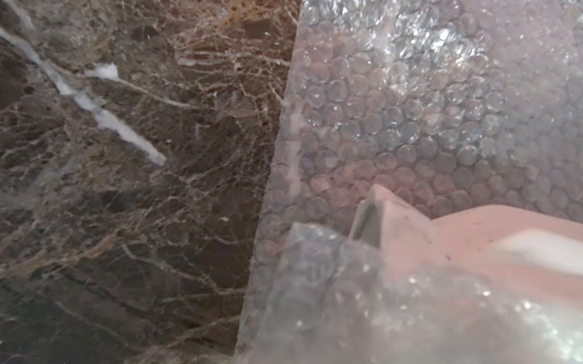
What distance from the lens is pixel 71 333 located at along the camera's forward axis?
161mm

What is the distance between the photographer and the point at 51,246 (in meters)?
0.164

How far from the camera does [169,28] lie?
0.579 ft

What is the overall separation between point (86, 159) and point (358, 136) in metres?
0.111

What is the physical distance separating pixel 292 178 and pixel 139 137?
63 millimetres

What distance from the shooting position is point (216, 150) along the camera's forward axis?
0.561ft

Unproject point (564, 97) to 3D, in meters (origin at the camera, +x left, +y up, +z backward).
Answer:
(-0.152, 0.045, -0.181)

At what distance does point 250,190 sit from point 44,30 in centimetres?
10.0

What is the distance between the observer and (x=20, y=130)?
6.66 inches

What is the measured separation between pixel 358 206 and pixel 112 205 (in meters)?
0.100

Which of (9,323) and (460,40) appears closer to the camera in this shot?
(9,323)

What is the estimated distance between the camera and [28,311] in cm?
16.1

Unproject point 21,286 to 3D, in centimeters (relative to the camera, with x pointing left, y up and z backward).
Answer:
(9.6, -3.6, -16.2)

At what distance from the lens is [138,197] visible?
0.550 ft

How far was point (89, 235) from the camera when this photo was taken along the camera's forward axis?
0.542 ft

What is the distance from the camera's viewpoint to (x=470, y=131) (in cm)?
17.6

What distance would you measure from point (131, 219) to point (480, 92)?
17.0cm

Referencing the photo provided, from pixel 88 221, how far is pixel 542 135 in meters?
0.214

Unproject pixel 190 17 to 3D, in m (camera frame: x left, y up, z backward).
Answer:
(0.042, 0.068, -0.177)
